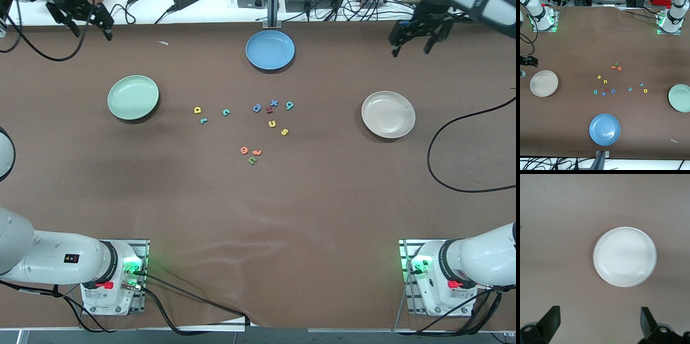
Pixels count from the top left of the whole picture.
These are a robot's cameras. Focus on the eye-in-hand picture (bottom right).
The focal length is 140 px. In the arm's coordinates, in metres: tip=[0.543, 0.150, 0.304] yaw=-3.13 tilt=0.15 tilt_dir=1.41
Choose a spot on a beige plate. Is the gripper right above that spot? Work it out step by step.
Beige plate: pixel (625, 256)
Where the gripper would land: (608, 253)
Offset right in the picture ≈ 0.056 m
Offset up in the picture ≈ -0.011 m
Picture right, in the arm's axes = (cos(yaw), sin(yaw)) = (cos(-3.13), sin(-3.13)) = (-1.000, -0.012)
Picture up, in the arm's axes = (-sin(yaw), cos(yaw)) = (0.012, -1.000)
Move = offset right × picture right + offset up × picture up = 0.056 × (-1.000, -0.012) + (-0.011) × (0.012, -1.000) = (-0.056, 0.010) m
Goal = tip + move = (0.543, 0.150) + (-0.056, 0.010) = (0.487, 0.160) m
Distance to move = √((-0.056)² + 0.010²) = 0.057 m
Lined up (within 0.02 m)? 0.057 ≥ 0.02, so no
